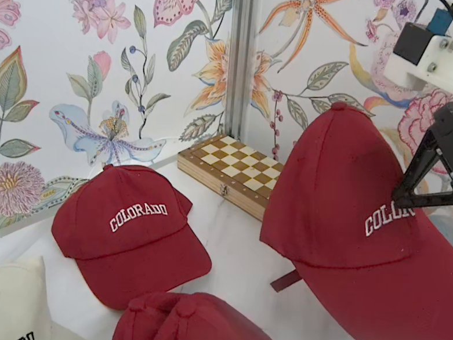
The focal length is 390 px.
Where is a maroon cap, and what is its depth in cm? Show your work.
Location: (383, 271)
Endpoints: (312, 290), (414, 211)
Apparent size = sqrt((414 - 312)**2 + (290 - 211)**2) = 129 px
Physical size ~ 11.4 cm
Distance = focal length * physical size / apparent size = 390 * 11.4 / 129 = 34.5 cm
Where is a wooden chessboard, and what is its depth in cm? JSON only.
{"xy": [221, 162], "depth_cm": 70.0}
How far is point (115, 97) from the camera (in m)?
0.677
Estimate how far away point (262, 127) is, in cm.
85.2
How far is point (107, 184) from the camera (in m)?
0.537
